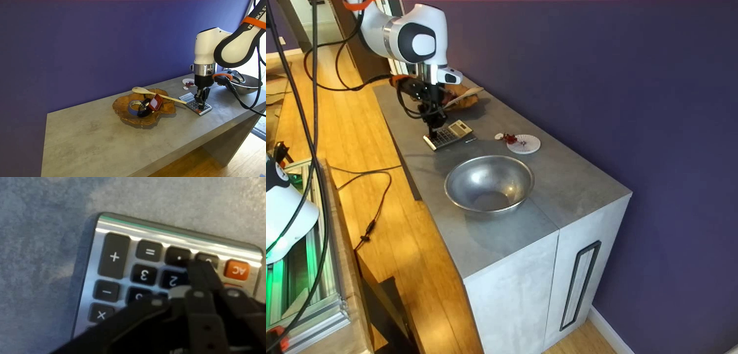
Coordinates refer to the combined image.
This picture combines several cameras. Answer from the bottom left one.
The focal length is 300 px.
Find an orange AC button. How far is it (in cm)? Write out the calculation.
Location: (236, 270)
Opposite edges: (224, 267), (250, 272)
Size in pixels = sqrt((250 - 224)^2 + (272 - 267)^2) = 26 px
Physical size ≈ 1.6 cm
Distance = focal length * physical size / size in pixels = 300 * 1.6 / 26 = 18.5 cm
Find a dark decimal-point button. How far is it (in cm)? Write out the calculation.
Location: (178, 256)
Opposite edges: (166, 254), (189, 259)
Size in pixels = sqrt((189 - 166)^2 + (259 - 254)^2) = 24 px
Physical size ≈ 1.4 cm
Distance = focal length * physical size / size in pixels = 300 * 1.4 / 24 = 17.5 cm
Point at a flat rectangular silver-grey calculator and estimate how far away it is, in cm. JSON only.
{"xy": [159, 266], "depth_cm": 17.5}
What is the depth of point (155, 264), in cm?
17.4
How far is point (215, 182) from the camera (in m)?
0.181
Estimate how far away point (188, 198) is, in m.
0.182
